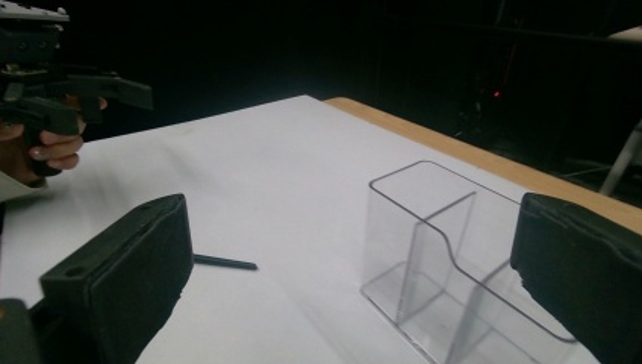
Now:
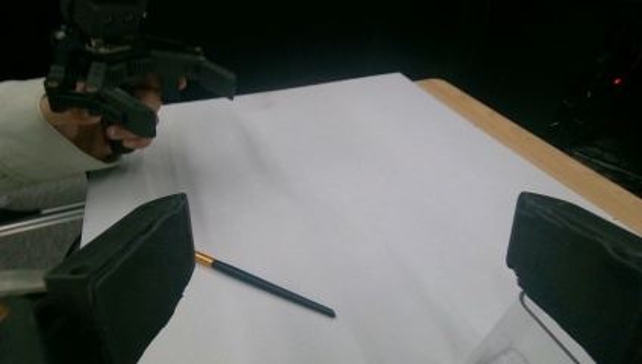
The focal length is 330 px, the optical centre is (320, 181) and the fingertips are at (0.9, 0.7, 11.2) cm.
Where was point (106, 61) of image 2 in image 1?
[24, 82]
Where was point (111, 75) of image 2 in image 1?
[29, 92]
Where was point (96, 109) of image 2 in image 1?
[17, 118]
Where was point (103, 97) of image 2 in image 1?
[24, 106]
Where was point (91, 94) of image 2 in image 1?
[10, 103]
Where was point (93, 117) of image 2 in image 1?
[14, 129]
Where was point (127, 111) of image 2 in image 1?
[50, 112]
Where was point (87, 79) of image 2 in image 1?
[4, 94]
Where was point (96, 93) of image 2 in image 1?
[15, 102]
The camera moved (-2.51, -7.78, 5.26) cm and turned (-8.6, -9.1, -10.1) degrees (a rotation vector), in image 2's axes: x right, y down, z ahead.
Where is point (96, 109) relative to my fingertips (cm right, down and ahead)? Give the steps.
Match in image 1: (17, 118)
Lens distortion: small
With the camera's turn undone = (17, 118) rotated by (8.6, 9.1, 10.1) degrees = (108, 31)
Parallax in y = 31 - 109 = -78 px
Pixels from centre = 31 - 181 = -150 px
Depth = (focal length × move down - pixels from centre × move ahead) / parallax = (330 × (-7.78) - (-150) × 5.26) / (-78) = (-2567.4 - (-789)) / (-78) = -1778.4 / (-78) = 22.8 cm
Right of the camera ≈ -15.7 cm
Down from the camera ≈ -5.0 cm
Offset = (right, down, depth) - fingertips = (-15.7, -5.0, 22.8) - (0.9, 0.7, 11.2) = (-16.6, -5.7, 11.6) cm
Would closing now pinch that exact spot? no
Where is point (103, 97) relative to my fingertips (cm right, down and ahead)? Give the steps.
Match in image 1: (24, 106)
Lens distortion: small
With the camera's turn undone = (24, 106) rotated by (8.6, 9.1, 10.1) degrees = (115, 20)
Parallax in y = 20 - 97 = -77 px
Pixels from centre = 20 - 181 = -161 px
Depth = (focal length × move down - pixels from centre × move ahead) / parallax = (330 × (-7.78) - (-161) × 5.26) / (-77) = (-2567.4 - (-846.86)) / (-77) = -1720.54 / (-77) = 22.3 cm
Right of the camera = (x - centre x) × depth / focal length = (103 - 320) × 22.3 / 330 = -14.7 cm
Down from the camera = (y - centre y) × depth / focal length = (97 - 181) × 22.3 / 330 = -5.7 cm
Offset = (right, down, depth) - fingertips = (-14.7, -5.7, 22.3) - (0.9, 0.7, 11.2) = (-15.6, -6.4, 11.1) cm
Would closing now pinch that exact spot? no
